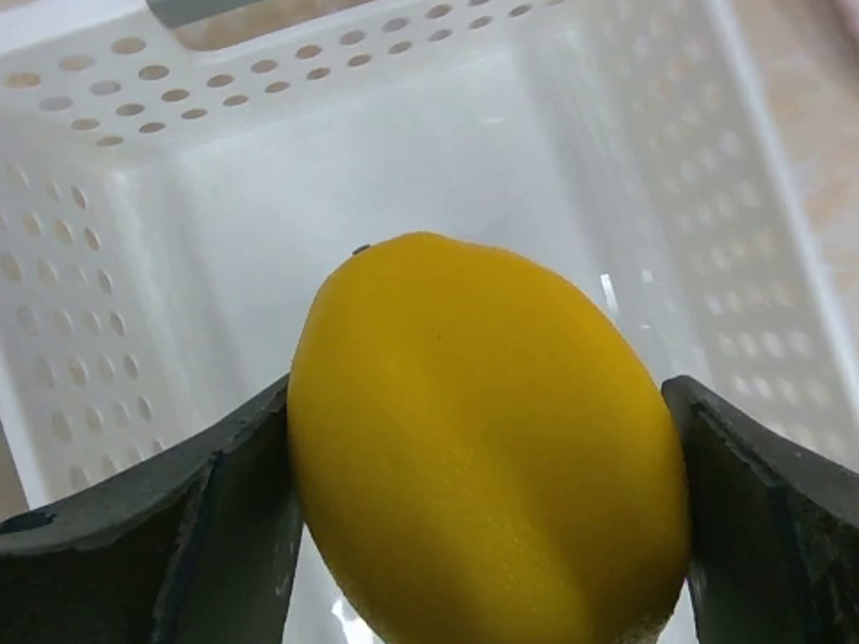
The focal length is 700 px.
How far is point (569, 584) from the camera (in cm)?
10.1
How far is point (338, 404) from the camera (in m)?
0.111
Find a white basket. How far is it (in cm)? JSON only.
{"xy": [146, 210], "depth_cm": 24.9}
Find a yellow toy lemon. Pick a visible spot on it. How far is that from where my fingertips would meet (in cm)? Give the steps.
Where the fingertips would meet: pixel (493, 395), depth ≈ 14.9 cm
Yellow toy lemon: pixel (486, 450), depth ≈ 10.4 cm
Ahead = object depth - fingertip depth = 10.4 - 14.9 = -4.5 cm
Right of the fingertips ≈ -0.1 cm
Down from the fingertips ≈ 0.3 cm
Straight-line distance = √(ahead² + right² + down²) = √((-4.5)² + (-0.1)² + 0.3²) = 4.5 cm
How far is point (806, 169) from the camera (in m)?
0.269
